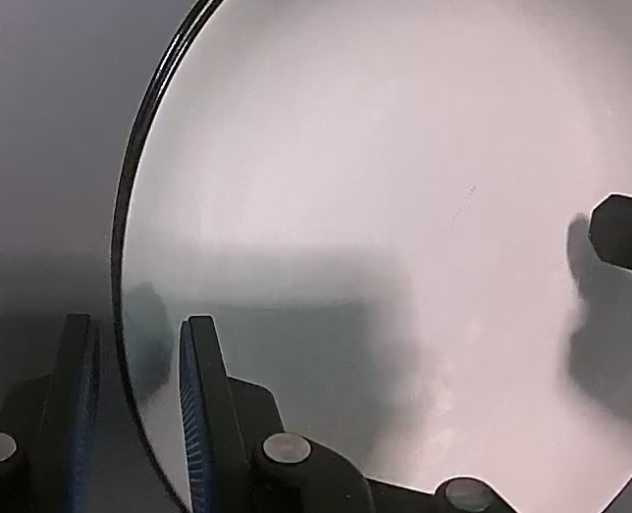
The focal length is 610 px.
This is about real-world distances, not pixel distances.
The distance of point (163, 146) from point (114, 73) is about 4.2 cm.
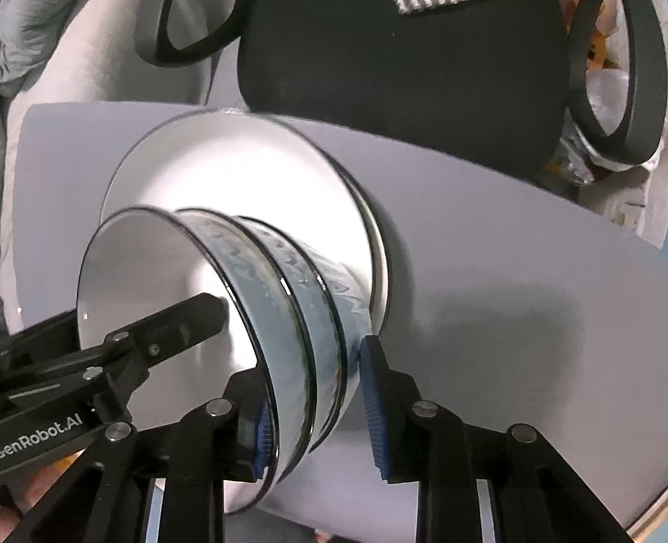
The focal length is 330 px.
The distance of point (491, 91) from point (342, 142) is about 29.5 cm.
